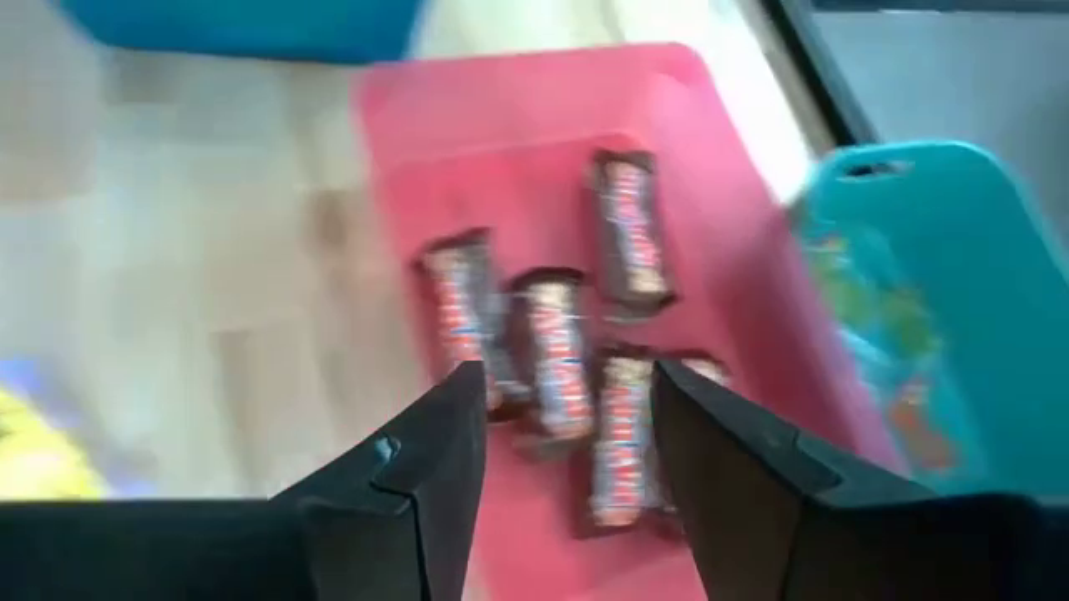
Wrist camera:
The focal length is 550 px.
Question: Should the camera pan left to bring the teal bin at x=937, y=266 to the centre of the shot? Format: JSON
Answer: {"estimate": "no"}

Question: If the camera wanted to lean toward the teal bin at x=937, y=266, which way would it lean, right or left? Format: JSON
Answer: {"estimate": "right"}

